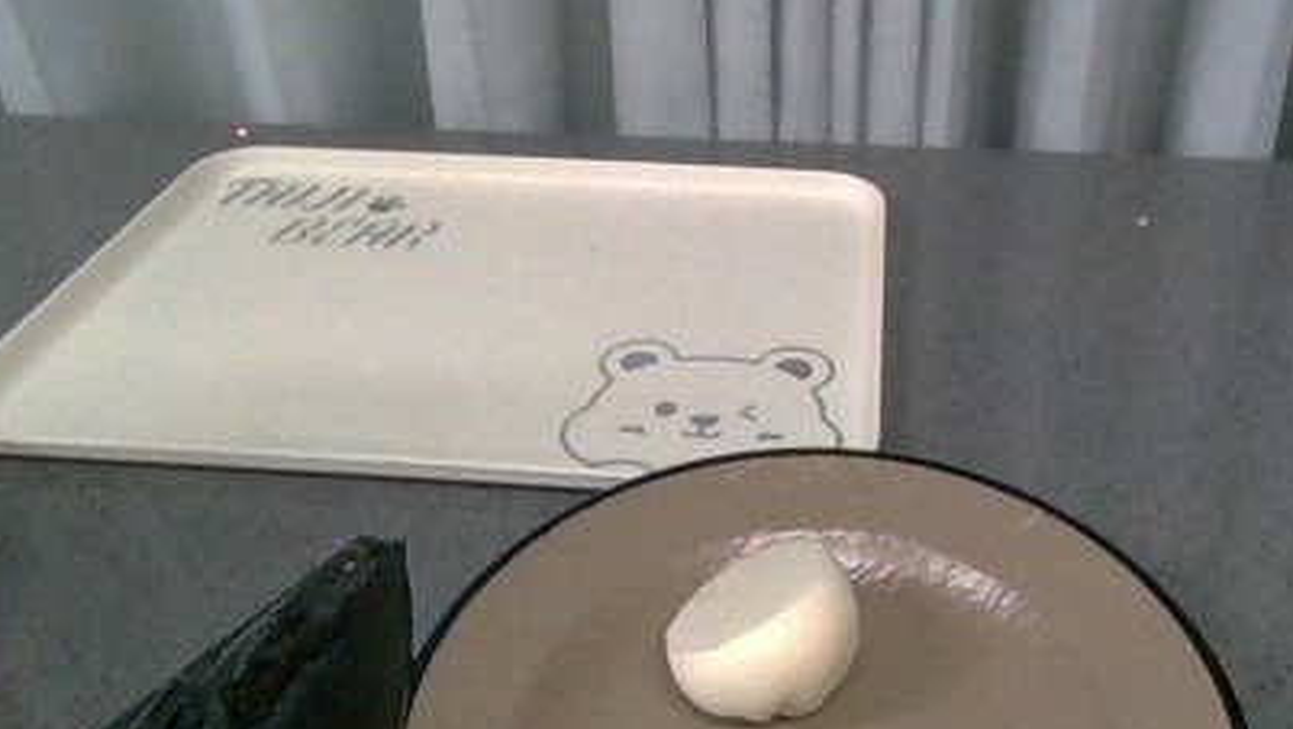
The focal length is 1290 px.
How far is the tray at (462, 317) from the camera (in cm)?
57.9
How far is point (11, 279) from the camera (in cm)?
61.2
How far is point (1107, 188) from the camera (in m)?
0.726
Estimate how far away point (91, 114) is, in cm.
79.0
